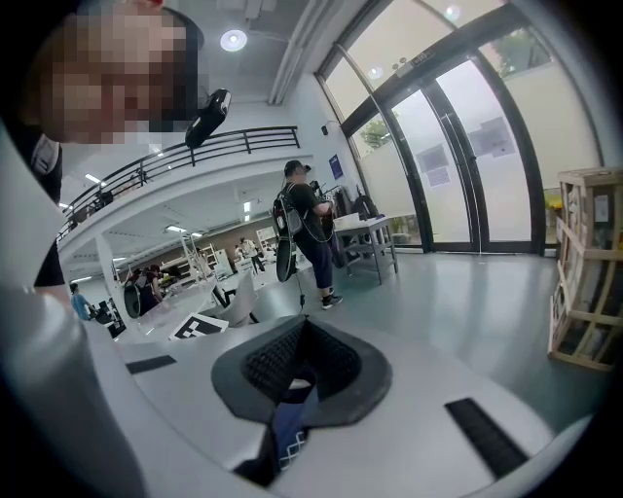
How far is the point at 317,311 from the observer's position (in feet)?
5.375

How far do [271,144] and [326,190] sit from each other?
6.008 ft

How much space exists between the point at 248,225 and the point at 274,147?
9.276 ft

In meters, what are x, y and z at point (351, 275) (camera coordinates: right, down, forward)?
(0.672, 0.481, 2.275)

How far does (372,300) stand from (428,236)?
145.9cm

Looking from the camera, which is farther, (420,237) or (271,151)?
(271,151)

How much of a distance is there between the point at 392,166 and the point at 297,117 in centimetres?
292.7

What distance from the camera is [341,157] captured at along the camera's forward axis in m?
2.553

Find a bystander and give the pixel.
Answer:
(306, 229)

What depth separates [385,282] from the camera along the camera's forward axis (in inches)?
66.60

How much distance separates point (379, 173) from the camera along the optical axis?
2.354 meters

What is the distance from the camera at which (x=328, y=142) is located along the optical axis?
105.44 inches

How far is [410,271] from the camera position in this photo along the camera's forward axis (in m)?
1.696

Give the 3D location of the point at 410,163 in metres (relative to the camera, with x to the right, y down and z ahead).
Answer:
(1.501, -1.224, 1.783)

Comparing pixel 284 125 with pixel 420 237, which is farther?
pixel 284 125

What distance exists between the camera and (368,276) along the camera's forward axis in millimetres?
2029

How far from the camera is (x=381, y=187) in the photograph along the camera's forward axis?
95.72 inches
